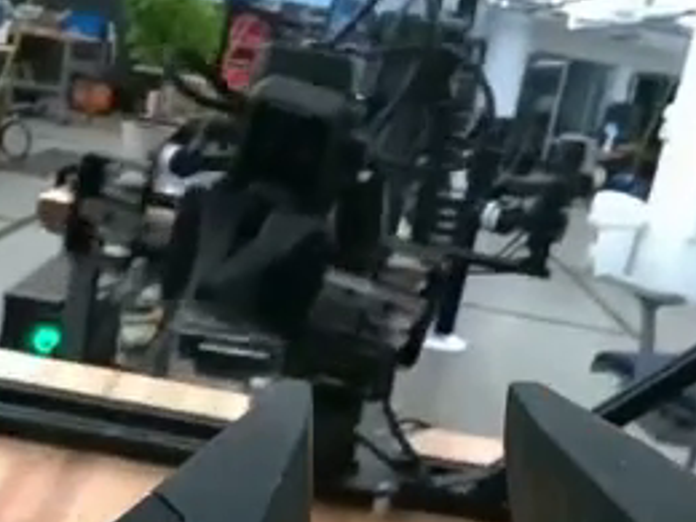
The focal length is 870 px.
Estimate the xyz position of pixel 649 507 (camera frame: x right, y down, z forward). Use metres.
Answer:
(0.025, 0.021, 0.073)

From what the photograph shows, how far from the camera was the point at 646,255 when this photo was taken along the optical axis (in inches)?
202.00

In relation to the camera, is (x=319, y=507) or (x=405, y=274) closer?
(x=405, y=274)

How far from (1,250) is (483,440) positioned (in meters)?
3.726

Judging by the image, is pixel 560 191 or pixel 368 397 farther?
pixel 560 191

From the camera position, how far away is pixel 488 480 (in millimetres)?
734

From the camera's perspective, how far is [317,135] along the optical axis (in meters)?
0.421

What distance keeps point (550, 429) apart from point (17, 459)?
67.4 centimetres

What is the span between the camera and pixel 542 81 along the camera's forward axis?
205.78 inches

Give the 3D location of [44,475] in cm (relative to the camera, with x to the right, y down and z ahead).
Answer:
(-23.7, 16.7, 67.0)

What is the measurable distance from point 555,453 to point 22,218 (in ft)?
16.711

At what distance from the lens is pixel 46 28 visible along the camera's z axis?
5341mm

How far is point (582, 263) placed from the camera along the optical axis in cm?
533.0

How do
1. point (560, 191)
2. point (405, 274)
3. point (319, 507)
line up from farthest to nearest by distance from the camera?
1. point (560, 191)
2. point (319, 507)
3. point (405, 274)

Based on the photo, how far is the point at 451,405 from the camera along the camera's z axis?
3357 mm

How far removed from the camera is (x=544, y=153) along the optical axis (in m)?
1.889

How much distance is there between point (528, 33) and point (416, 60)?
4.780 m

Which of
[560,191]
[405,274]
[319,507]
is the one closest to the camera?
[405,274]

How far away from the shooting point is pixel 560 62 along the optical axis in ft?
16.948

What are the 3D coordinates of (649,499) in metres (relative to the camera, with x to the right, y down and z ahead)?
(0.026, 0.020, 0.074)

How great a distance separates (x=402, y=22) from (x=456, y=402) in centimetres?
278.9

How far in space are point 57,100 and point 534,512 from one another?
5.715 m
